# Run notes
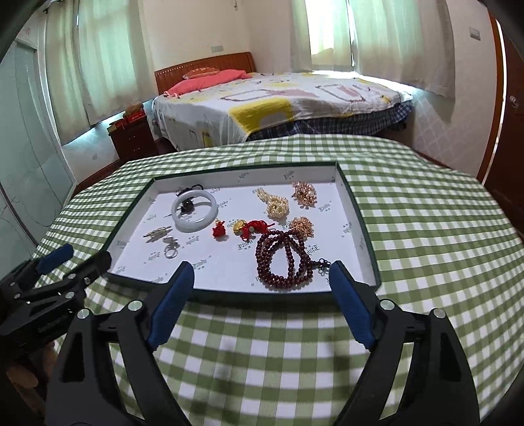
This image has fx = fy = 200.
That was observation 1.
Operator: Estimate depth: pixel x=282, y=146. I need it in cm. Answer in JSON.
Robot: {"result_cm": 47.5}
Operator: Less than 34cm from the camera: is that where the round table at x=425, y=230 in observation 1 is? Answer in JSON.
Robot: {"result": true}
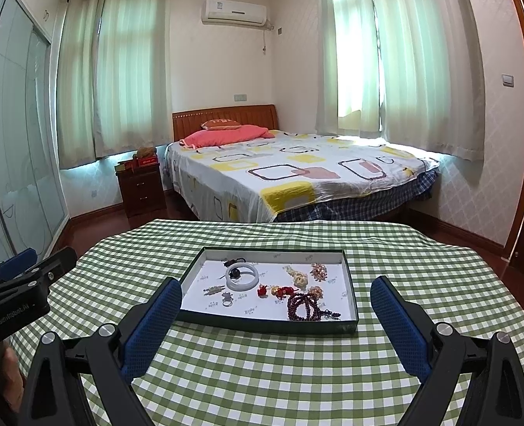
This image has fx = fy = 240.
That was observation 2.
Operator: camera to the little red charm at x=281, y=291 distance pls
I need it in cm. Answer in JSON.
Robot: {"result_cm": 43.9}
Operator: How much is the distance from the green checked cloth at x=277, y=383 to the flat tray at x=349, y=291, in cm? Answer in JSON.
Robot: {"result_cm": 21.7}
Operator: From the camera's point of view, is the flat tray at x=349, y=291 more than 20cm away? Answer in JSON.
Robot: {"result": true}
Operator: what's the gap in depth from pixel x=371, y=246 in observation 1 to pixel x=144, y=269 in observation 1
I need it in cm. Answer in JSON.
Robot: {"result_cm": 5.3}
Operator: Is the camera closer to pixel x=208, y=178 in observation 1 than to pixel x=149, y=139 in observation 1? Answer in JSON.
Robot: {"result": true}
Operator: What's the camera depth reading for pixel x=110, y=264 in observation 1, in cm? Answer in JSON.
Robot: {"result_cm": 13.4}
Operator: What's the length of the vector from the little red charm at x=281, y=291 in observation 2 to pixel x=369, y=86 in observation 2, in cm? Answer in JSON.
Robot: {"result_cm": 189.5}
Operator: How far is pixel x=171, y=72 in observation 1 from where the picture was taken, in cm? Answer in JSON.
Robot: {"result_cm": 182.8}
